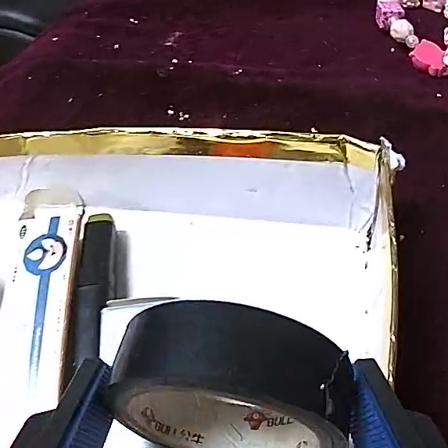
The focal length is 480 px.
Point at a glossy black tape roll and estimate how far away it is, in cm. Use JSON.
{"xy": [213, 379], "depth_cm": 9.2}
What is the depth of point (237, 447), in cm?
12.7
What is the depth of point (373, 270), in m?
0.160
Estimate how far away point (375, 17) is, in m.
0.278
